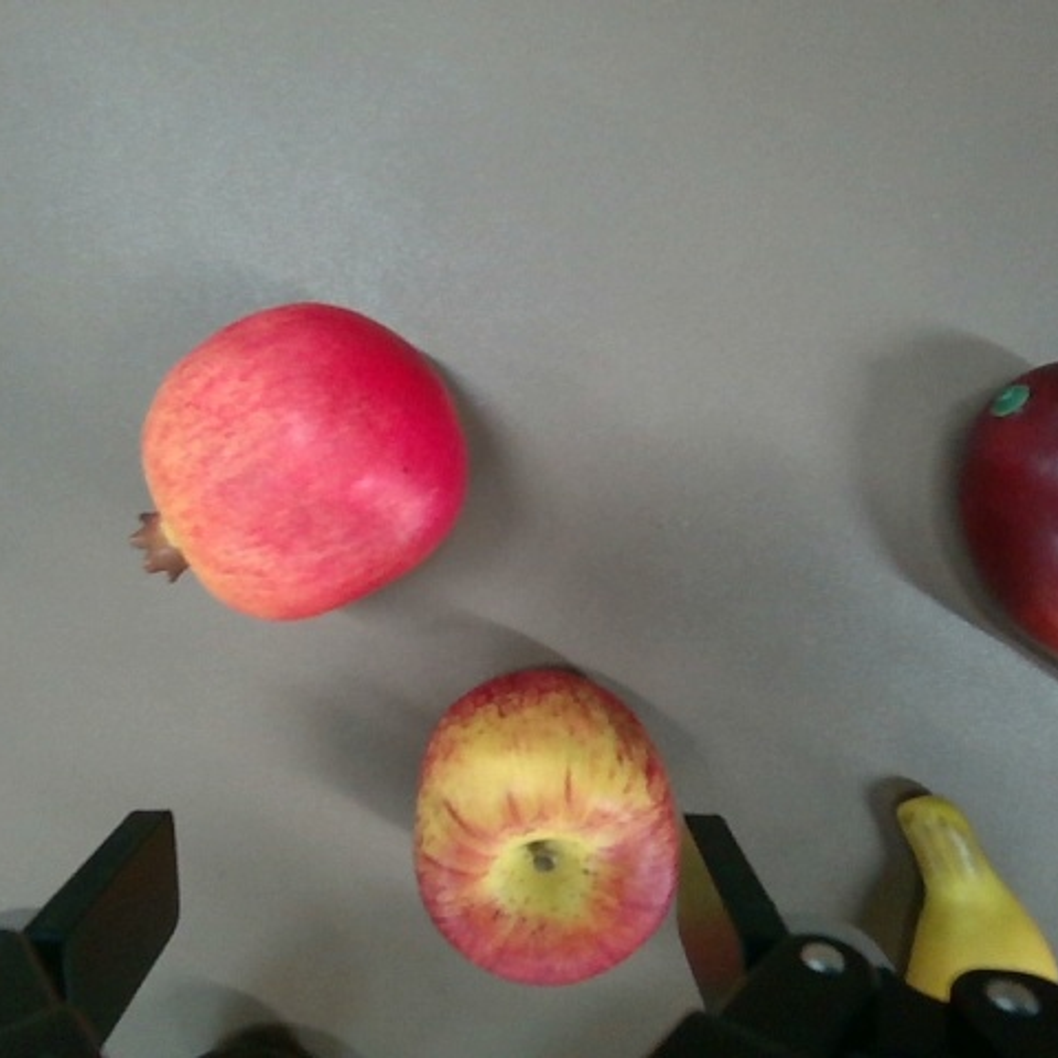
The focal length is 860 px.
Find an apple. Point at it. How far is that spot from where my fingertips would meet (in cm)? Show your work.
Where the fingertips would meet: at (427, 861), depth: about 16.4 cm
Apple: at (543, 825), depth: about 19.9 cm
Ahead = object depth - fingertip depth = 19.9 - 16.4 = 3.5 cm
Right of the fingertips: about 2.5 cm
Down from the fingertips: about 0.5 cm
Straight-line distance = sqrt(ahead^2 + right^2 + down^2) = sqrt(3.5^2 + 2.5^2 + 0.5^2) = 4.3 cm
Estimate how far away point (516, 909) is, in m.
0.205
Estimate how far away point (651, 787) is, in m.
0.204
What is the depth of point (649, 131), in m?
0.234
